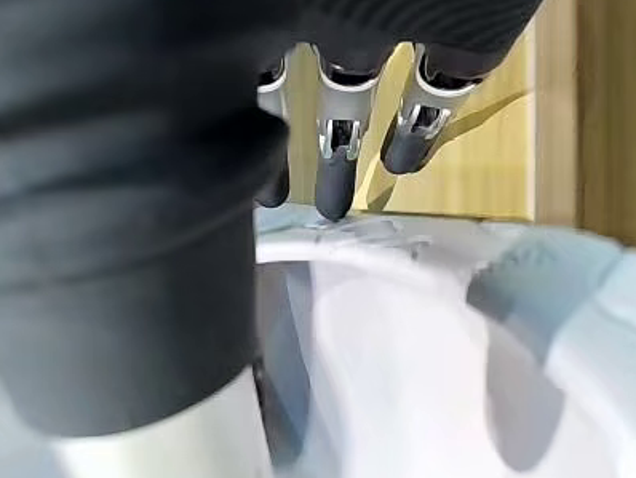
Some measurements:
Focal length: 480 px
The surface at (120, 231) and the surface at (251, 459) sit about 4.2 cm from each other.
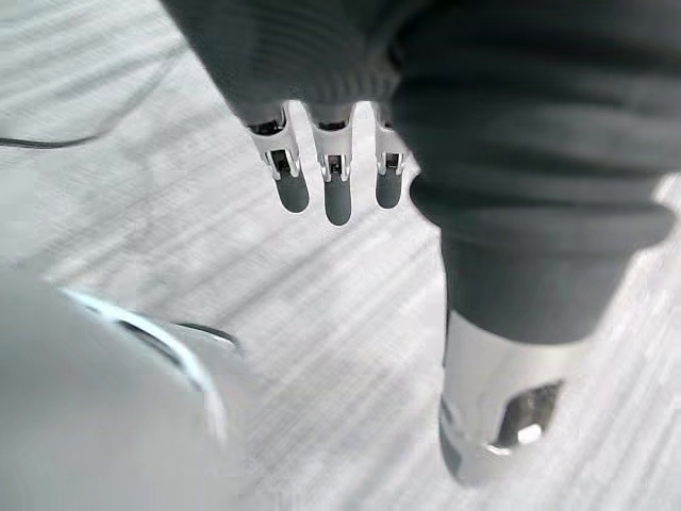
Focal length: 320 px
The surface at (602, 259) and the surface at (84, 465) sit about 22.1 cm from each other.
